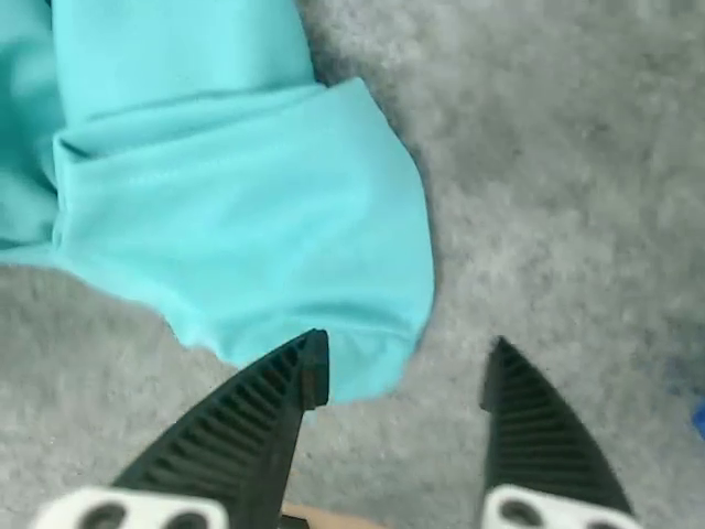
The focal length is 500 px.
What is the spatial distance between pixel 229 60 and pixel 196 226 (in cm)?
5.8

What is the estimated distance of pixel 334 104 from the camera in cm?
16.1

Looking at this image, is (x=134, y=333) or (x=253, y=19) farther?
(x=134, y=333)

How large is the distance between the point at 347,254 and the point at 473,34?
0.085 metres

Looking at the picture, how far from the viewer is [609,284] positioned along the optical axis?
19.4cm

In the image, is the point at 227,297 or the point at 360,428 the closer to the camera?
the point at 227,297

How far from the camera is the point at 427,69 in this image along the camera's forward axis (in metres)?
0.166

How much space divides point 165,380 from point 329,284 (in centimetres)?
8.8

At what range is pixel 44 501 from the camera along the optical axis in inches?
9.41

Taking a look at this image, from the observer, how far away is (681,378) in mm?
209

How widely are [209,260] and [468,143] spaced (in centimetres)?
10.4

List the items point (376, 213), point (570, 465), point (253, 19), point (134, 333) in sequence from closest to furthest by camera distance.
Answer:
point (570, 465) → point (253, 19) → point (376, 213) → point (134, 333)

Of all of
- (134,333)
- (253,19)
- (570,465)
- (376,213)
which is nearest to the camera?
(570,465)

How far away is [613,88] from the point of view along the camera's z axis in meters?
0.167

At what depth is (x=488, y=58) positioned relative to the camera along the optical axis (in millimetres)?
165

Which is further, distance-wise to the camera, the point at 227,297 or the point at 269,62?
the point at 227,297

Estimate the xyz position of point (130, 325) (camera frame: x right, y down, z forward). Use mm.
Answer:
(-96, 25, 205)

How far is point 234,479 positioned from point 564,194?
149mm

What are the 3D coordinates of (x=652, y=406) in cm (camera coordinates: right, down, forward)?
(12.5, 6.1, 21.5)

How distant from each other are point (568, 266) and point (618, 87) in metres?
0.065

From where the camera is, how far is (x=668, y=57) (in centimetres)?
16.3

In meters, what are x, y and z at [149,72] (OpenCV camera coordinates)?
(-0.068, -0.062, 0.160)

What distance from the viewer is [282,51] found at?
0.158 metres
